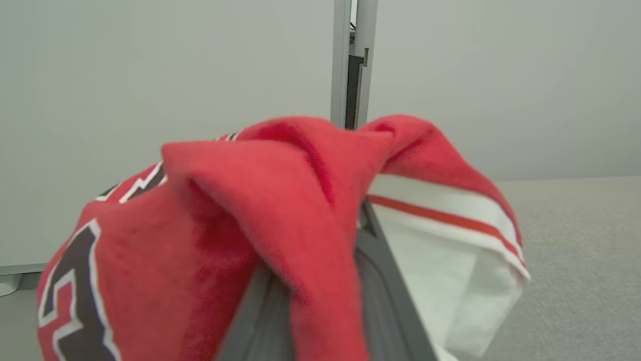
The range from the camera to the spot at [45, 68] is 60.8 centimetres.
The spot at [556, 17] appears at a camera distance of 69.9 centimetres.
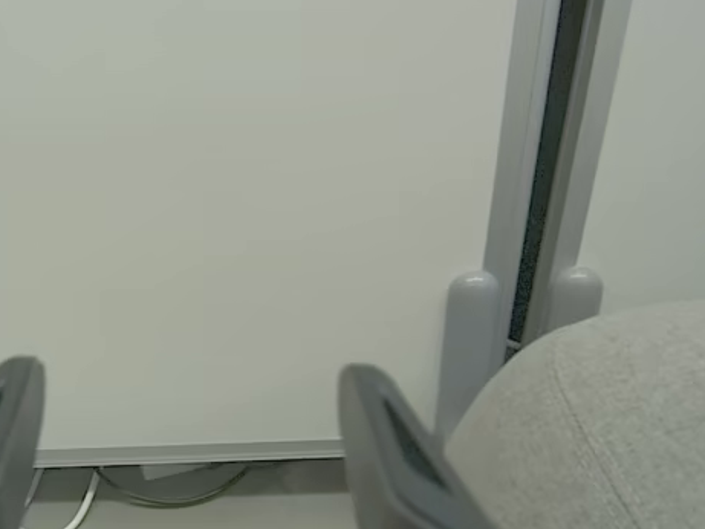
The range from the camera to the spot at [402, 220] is 60.5 centimetres.
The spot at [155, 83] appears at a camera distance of 52.9 centimetres.
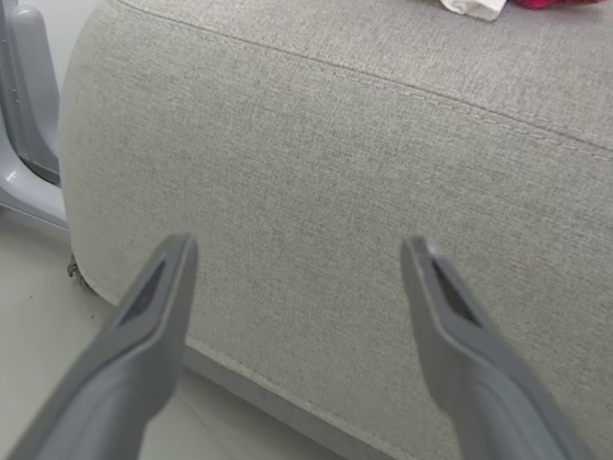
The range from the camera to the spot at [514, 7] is 27.5 centimetres.
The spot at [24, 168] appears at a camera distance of 60.4 centimetres.
